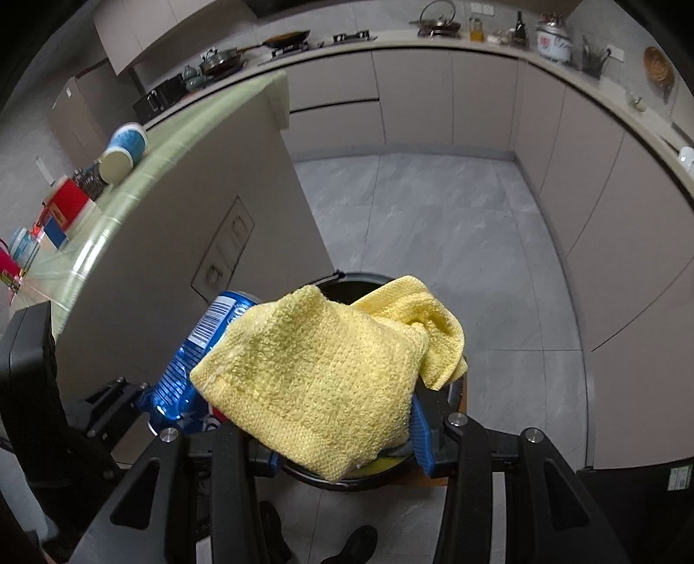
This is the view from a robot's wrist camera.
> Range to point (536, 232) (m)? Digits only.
1.089
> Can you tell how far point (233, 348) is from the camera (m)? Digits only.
0.076
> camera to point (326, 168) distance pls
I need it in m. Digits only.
1.661
